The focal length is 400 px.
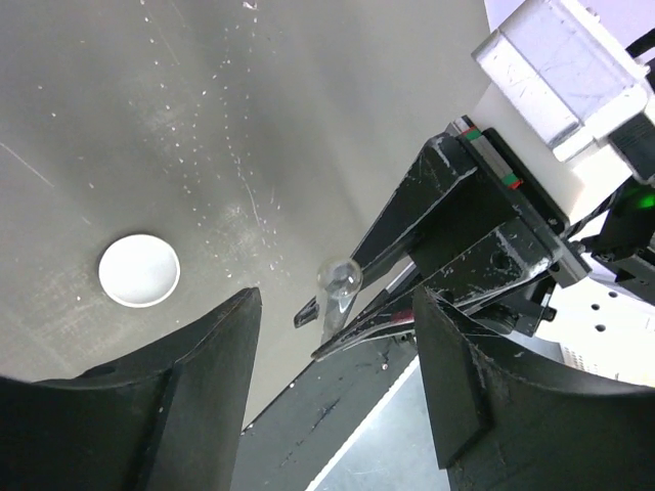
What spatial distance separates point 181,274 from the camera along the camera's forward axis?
31.7 cm

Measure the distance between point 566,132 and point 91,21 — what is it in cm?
29.0

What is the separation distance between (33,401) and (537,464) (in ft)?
0.22

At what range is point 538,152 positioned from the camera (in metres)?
0.15

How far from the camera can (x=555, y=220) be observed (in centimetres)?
14.9

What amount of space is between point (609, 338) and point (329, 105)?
1.087 feet

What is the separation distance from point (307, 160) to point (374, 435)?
1.115 ft

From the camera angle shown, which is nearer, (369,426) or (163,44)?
(163,44)

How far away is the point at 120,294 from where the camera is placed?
0.28 metres

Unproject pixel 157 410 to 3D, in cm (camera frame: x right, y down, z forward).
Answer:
(-2.9, 2.7, 6.5)

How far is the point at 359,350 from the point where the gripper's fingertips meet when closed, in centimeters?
32.0

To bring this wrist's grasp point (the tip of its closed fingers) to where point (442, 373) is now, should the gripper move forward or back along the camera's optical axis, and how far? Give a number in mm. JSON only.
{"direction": "back", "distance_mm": 44}

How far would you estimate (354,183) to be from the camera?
415 millimetres

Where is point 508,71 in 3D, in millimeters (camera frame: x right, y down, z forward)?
(48, -47, 107)

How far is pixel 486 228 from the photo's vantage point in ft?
0.53

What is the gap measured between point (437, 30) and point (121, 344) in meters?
0.46

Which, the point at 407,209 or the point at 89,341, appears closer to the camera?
the point at 407,209

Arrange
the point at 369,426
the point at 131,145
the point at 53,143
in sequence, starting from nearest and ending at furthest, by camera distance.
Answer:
the point at 53,143 → the point at 131,145 → the point at 369,426

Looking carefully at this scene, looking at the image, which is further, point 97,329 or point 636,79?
point 97,329

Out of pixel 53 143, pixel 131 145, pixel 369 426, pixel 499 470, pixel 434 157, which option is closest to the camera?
pixel 499 470

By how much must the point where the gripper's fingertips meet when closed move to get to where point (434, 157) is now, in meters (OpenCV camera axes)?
(0.039, -0.054, 0.007)

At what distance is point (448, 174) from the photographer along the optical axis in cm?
15.3

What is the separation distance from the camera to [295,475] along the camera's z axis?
416 millimetres

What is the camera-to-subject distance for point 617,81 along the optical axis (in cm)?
9.3

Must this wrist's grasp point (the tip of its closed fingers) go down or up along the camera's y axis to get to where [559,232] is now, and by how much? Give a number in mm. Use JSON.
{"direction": "up", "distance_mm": 24}

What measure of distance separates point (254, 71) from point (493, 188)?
25.0cm

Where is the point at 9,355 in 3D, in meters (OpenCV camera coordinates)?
(-0.209, 0.071, 0.256)
